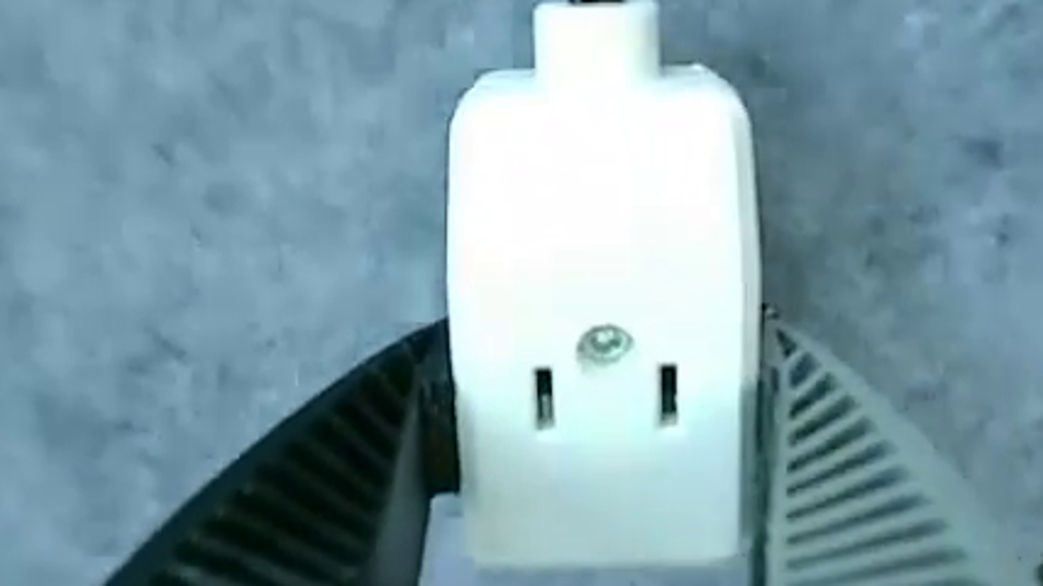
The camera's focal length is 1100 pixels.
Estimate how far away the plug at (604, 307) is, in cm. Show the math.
Actual span ~ 5.7 cm
Opposite edges: (604, 6), (604, 565)
Span in the image = 565 - 6 = 559 px
Depth = focal length * actual span / span in the image = 1100 * 5.7 / 559 = 11.2 cm
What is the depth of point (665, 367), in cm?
11.2
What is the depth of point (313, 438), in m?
0.105
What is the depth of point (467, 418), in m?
0.113
